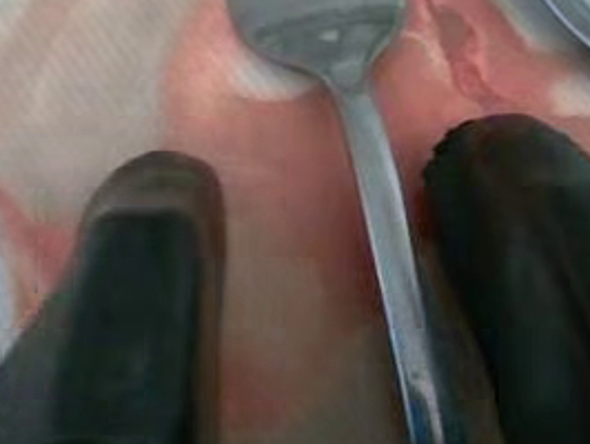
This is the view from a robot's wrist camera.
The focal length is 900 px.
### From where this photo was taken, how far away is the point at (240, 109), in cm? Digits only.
11.4

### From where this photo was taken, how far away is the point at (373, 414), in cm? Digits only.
9.4

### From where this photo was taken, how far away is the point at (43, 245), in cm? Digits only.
10.8

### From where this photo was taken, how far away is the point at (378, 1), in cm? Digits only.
11.6

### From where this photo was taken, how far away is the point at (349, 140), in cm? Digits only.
10.7

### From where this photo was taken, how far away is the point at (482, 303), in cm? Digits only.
8.8

